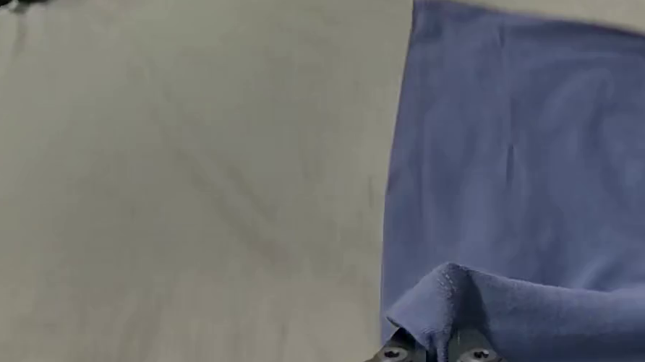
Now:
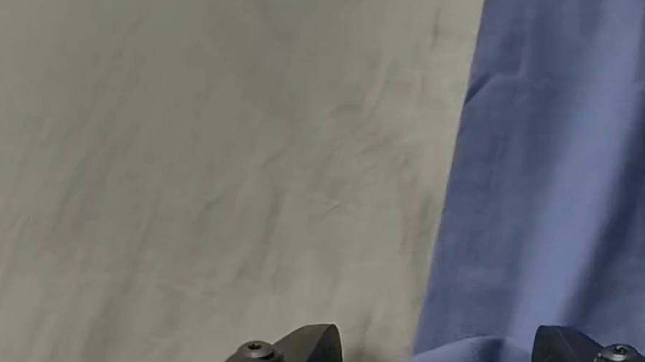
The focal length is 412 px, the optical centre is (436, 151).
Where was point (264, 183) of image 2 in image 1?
[264, 300]
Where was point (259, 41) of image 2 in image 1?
[245, 206]
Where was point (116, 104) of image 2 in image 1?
[148, 254]
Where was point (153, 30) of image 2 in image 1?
[166, 199]
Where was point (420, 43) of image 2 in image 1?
[354, 196]
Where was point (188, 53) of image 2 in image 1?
[196, 216]
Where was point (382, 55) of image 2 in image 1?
[329, 208]
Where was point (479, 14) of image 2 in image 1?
[392, 168]
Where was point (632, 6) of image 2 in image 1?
[508, 137]
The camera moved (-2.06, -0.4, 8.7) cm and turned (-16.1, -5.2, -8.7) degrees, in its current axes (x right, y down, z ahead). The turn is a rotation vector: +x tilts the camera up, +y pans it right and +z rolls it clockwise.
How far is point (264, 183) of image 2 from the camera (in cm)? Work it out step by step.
Match in image 1: (264, 300)
Lens distortion: too large to triangulate
Depth by eye ≈ 14.0 cm
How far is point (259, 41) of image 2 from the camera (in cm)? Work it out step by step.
Match in image 1: (245, 206)
Lens distortion: too large to triangulate
Depth by eye ≈ 16.8 cm
